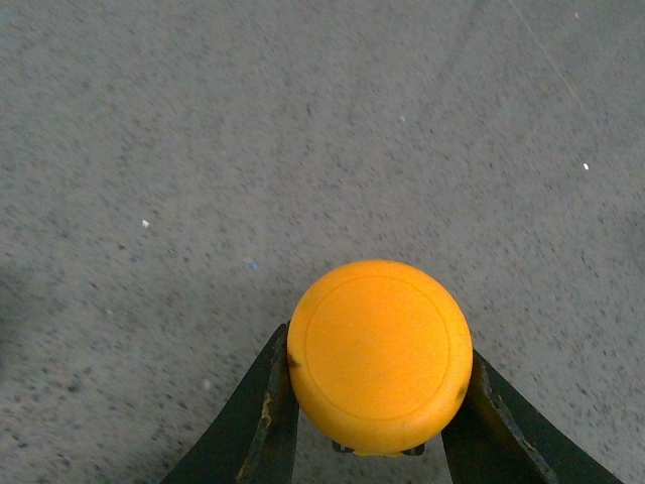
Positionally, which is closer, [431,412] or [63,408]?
[431,412]

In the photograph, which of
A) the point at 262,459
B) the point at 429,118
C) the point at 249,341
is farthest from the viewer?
the point at 429,118

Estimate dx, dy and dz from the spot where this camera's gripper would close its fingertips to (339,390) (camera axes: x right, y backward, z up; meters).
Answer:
(-0.006, 0.026, -0.005)

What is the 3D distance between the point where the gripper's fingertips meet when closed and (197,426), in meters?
0.10

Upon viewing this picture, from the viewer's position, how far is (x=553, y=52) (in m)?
0.35

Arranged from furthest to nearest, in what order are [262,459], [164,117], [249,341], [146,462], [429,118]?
[429,118] → [164,117] → [249,341] → [146,462] → [262,459]

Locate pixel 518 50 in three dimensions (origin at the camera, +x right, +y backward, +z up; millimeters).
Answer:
(169, -344, 170)

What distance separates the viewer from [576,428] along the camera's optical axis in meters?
0.19

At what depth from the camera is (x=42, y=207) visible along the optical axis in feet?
0.64

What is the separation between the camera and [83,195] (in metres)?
0.20

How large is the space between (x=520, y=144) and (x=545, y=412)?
181 mm

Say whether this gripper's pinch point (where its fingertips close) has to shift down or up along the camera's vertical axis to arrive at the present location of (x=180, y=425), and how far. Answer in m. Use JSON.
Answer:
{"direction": "down", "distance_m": 0.050}

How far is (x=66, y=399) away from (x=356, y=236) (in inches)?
5.95

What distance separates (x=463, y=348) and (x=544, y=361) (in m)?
0.16

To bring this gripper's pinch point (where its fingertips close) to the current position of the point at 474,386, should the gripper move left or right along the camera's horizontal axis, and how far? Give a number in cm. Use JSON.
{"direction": "right", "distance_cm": 2.0}

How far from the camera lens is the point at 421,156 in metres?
0.26

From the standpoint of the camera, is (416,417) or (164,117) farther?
(164,117)

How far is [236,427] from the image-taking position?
6.6 centimetres

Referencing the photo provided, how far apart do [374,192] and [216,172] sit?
0.09m

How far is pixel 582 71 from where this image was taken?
34.6cm

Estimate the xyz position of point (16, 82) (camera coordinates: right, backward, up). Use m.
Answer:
(-0.177, -0.230, 0.096)

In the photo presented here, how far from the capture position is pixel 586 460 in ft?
0.20

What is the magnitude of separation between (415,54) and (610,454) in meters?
0.28

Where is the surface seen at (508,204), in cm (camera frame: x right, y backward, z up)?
(11.7, -25.3, 2.8)

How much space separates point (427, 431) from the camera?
7.3 centimetres

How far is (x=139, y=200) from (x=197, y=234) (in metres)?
0.04

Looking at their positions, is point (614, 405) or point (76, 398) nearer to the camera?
point (76, 398)
